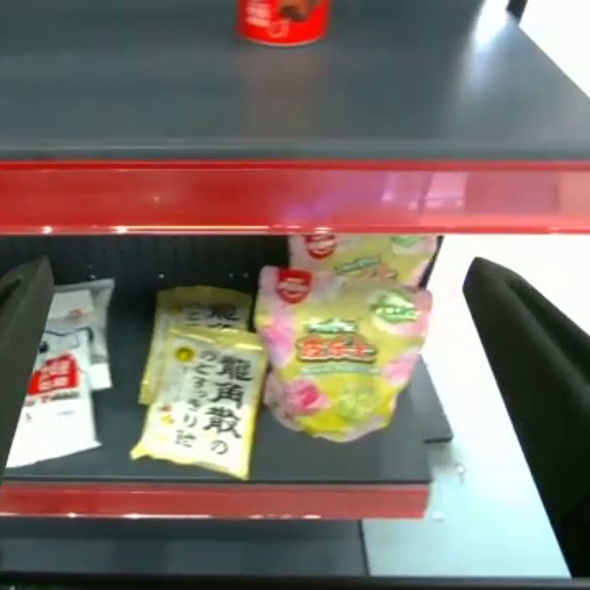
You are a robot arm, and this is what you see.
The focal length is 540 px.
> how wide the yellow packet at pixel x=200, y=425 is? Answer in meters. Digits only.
0.12
